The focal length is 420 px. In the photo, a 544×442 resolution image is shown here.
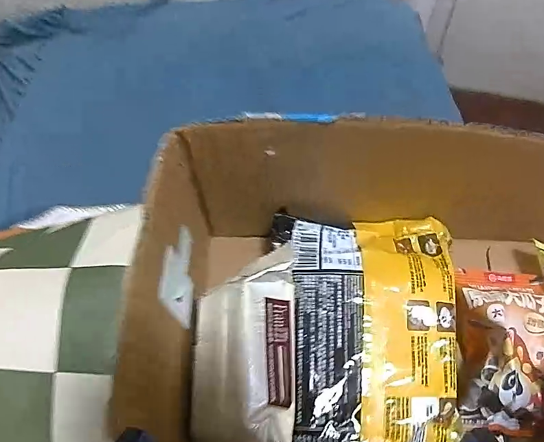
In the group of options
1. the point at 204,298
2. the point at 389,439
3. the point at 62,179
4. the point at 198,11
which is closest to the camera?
the point at 389,439

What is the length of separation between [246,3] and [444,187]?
3.851ft

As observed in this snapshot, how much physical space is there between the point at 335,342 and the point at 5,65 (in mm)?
1338

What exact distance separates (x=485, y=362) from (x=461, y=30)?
167.8 cm

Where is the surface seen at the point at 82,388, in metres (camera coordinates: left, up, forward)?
(0.117, -0.095, 0.222)

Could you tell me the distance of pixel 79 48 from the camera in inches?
42.59

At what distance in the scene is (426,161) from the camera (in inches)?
8.74

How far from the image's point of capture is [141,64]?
101.2 cm

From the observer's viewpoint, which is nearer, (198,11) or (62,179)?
(62,179)

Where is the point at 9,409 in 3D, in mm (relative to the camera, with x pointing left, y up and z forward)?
(172, -108, 212)

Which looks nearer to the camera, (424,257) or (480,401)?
(480,401)

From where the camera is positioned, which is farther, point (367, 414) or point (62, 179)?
point (62, 179)

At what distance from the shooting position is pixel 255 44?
1046mm

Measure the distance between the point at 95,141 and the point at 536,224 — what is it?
0.854 metres

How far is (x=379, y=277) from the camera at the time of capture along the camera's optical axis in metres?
0.227

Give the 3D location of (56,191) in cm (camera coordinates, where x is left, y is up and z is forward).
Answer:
(44.4, 8.0, 79.5)

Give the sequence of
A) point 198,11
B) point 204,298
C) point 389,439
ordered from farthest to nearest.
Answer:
point 198,11 → point 204,298 → point 389,439

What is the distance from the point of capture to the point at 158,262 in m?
0.196

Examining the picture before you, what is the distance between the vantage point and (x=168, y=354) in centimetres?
19.8

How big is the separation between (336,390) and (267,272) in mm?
71

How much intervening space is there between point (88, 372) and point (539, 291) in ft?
0.977

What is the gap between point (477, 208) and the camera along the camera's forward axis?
0.252 meters

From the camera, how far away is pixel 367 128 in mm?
206
